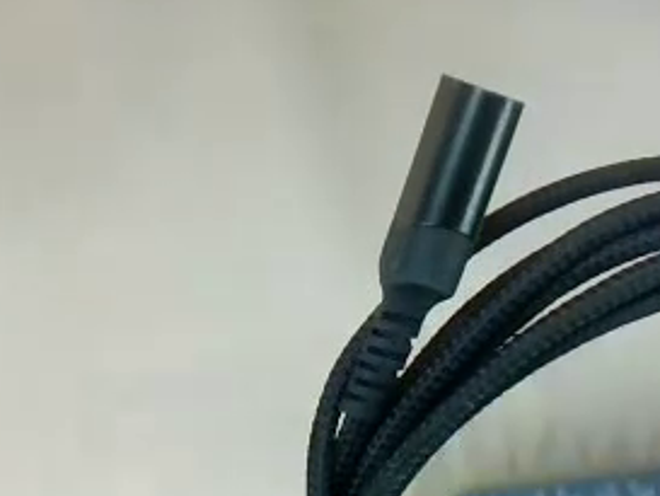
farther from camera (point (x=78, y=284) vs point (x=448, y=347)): point (x=78, y=284)
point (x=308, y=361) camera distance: 36 cm
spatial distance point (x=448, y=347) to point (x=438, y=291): 1 cm
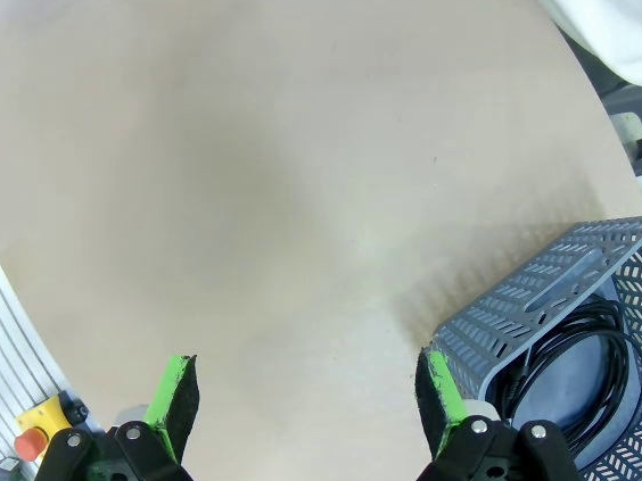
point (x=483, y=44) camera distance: 33 cm
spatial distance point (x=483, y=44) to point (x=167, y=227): 32 cm
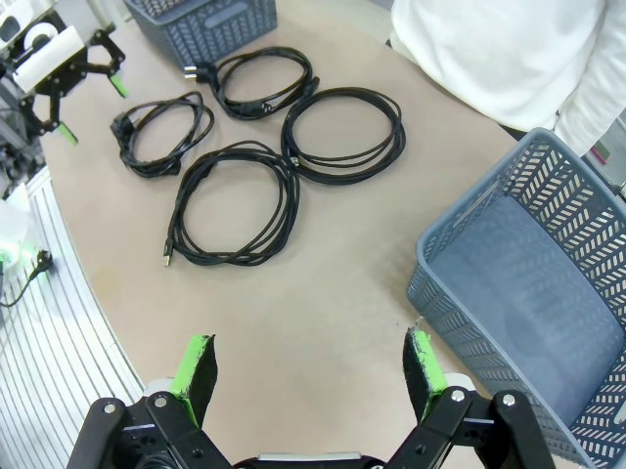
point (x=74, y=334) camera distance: 55 cm
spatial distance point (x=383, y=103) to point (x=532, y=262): 30 cm
